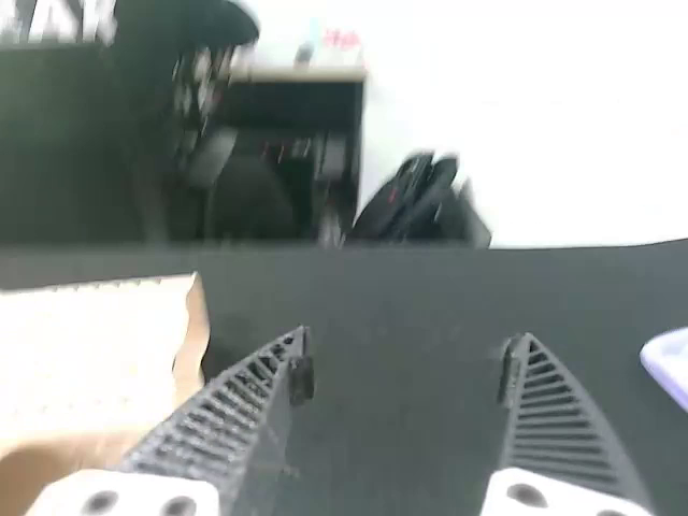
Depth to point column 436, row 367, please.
373 millimeters
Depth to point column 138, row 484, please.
75 millimeters
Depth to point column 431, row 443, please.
327 millimeters
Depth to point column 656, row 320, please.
406 millimeters
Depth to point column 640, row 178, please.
1438 millimeters
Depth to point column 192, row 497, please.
72 millimeters
